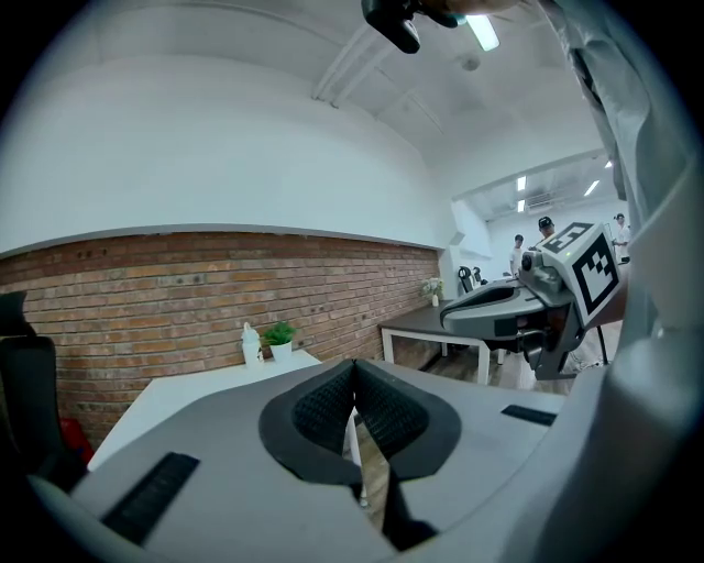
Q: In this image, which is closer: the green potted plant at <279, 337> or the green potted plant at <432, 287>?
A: The green potted plant at <279, 337>.
